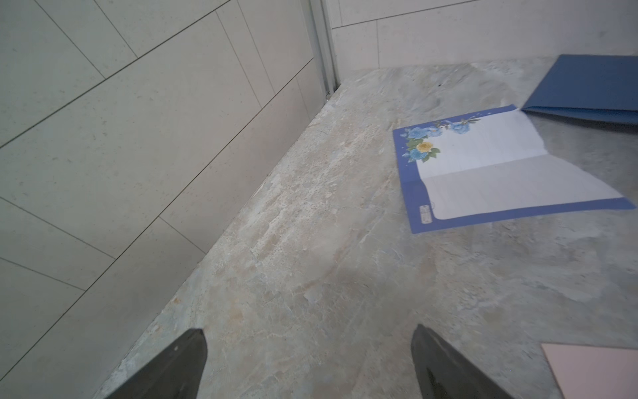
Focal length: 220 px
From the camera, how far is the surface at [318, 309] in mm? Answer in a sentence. The surface at [318, 309] has a depth from the camera of 186 millimeters.
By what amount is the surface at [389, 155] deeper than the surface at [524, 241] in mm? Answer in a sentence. In this image, the surface at [389, 155] is behind the surface at [524, 241] by roughly 96 millimeters.
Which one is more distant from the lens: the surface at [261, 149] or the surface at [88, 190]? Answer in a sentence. Between the surface at [261, 149] and the surface at [88, 190], the object deeper in the scene is the surface at [261, 149].
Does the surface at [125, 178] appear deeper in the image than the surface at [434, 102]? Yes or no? no
